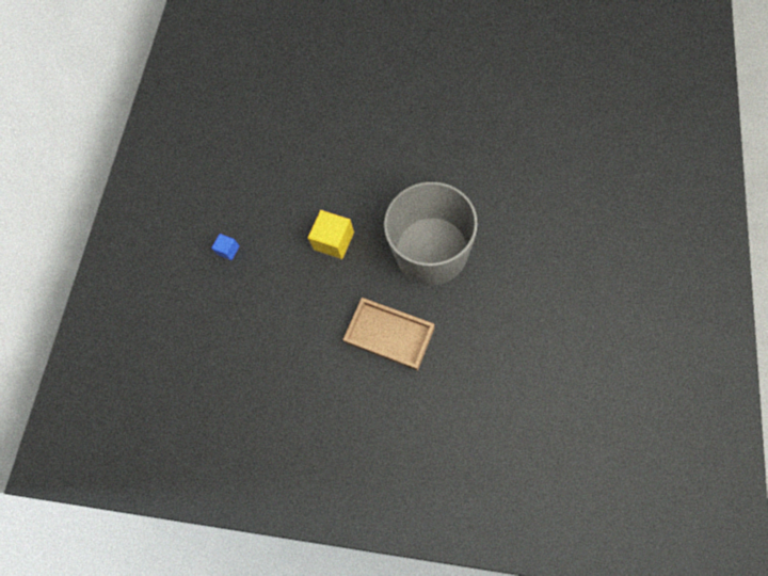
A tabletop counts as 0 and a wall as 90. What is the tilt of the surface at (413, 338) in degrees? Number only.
0
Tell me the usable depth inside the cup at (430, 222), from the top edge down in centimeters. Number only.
7.2
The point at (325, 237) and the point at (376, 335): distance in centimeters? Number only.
12.8
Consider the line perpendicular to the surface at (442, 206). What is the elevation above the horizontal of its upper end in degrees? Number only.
5
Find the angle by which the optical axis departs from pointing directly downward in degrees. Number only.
21
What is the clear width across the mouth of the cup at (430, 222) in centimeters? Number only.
9.5
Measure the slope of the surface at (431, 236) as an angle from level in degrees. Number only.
0
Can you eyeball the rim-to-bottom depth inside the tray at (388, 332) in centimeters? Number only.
1.2
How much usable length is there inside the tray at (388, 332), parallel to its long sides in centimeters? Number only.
8.2
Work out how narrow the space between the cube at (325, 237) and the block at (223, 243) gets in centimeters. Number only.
9.5
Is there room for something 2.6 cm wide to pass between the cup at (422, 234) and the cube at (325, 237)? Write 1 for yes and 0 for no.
1
